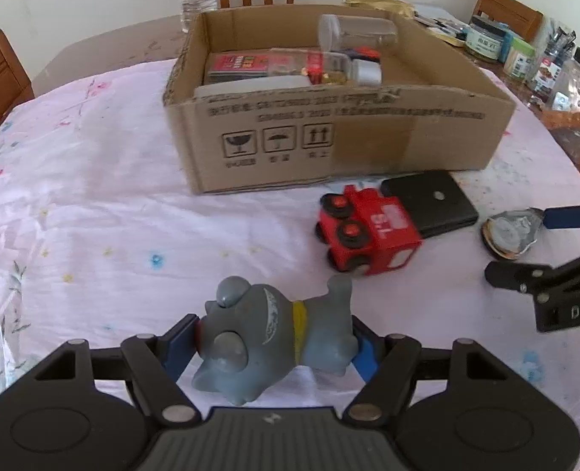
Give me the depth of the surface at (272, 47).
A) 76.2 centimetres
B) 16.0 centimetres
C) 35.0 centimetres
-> C
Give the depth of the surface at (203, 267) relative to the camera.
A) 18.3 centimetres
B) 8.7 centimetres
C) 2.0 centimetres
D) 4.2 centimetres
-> A
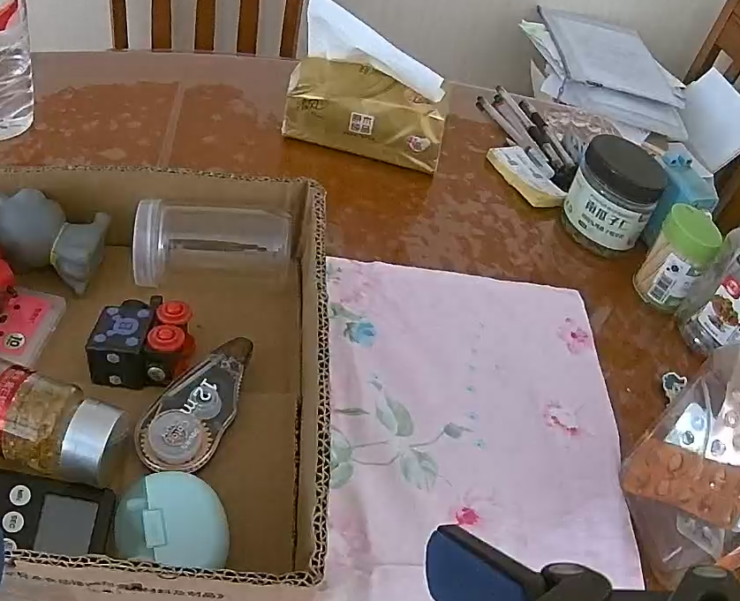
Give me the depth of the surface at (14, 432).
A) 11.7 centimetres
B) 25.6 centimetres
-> B
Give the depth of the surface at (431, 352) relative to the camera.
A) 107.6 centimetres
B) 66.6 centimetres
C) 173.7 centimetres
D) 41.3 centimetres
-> D
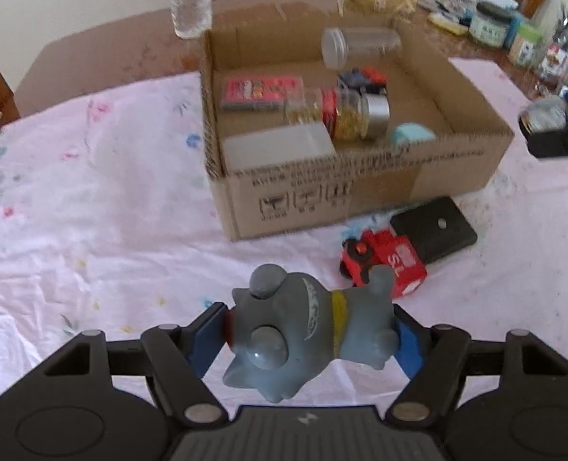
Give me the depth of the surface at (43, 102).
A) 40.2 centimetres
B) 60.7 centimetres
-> A
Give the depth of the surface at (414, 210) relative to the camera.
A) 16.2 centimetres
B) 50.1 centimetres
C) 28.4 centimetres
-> C
